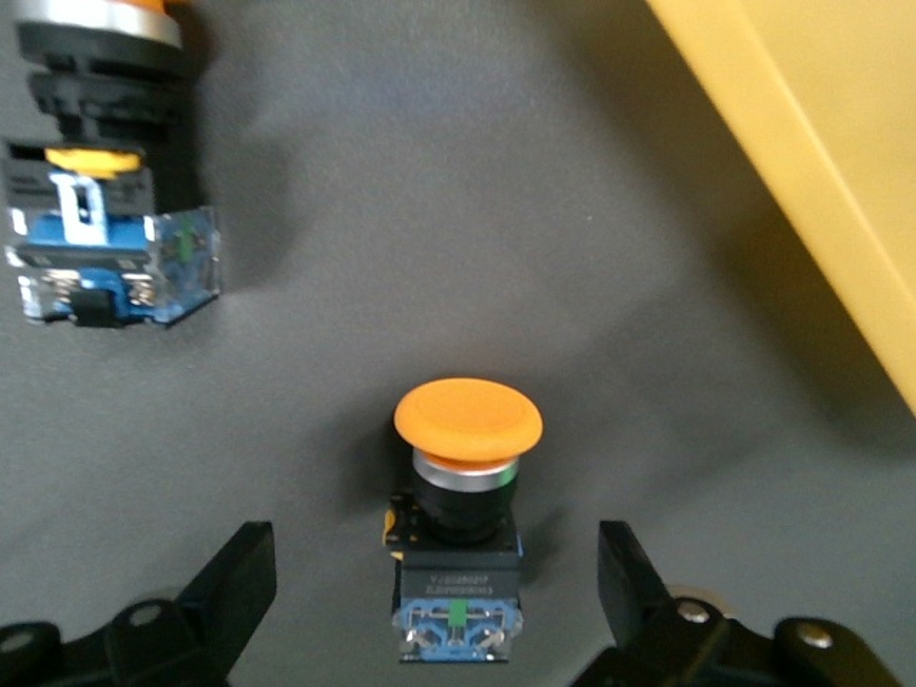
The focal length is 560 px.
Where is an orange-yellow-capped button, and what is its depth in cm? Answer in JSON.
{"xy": [460, 421], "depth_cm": 14.3}
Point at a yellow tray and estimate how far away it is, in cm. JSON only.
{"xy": [809, 79], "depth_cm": 14.6}
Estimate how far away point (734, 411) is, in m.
0.174
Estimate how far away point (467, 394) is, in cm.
15.5
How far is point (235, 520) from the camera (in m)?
0.172
